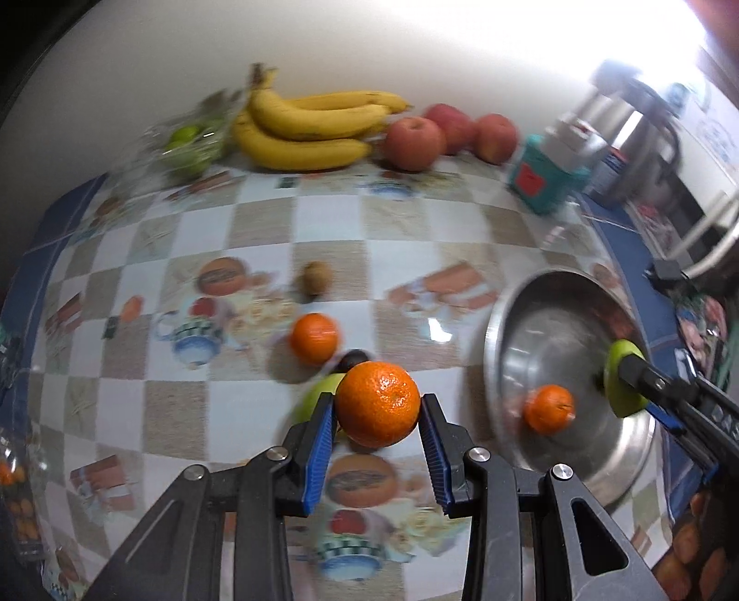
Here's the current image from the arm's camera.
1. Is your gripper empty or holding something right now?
It is holding an orange fruit between its two fingers.
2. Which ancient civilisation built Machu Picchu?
The Inca
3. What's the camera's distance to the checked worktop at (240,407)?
184mm
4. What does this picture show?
It shows robot grippers handling fruit over a checked tabletop with a metal bowl on it.
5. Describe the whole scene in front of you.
A table with a checked, fruit-and-cup patterned covering has bananas and reddish apples along the back, with a bag of green fruit beside them. My gripper holds an orange citrus fruit above the middle, near a few other small fruits. On the right, another gripper holds something green over a metal bowl with an orange fruit in it.
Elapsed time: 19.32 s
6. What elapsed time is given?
19.32 s
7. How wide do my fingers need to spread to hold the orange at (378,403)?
35mm
